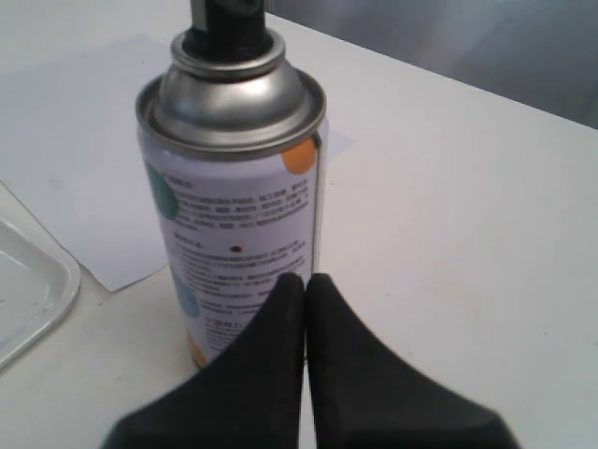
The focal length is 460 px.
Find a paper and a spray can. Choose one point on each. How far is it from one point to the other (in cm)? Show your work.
Paper: at (71, 164), depth ≈ 33.4 cm
Spray can: at (234, 130), depth ≈ 12.4 cm
Gap in the image plane ≈ 14.6 cm
Depth gap = 33.4 − 12.4 = 21.0 cm
Distance = √(gap in the image plane² + depth gap²) = √(14.6² + 21.0²) = 25.6 cm
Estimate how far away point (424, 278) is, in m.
0.263
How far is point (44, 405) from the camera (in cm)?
20.2
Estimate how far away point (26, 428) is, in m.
0.194
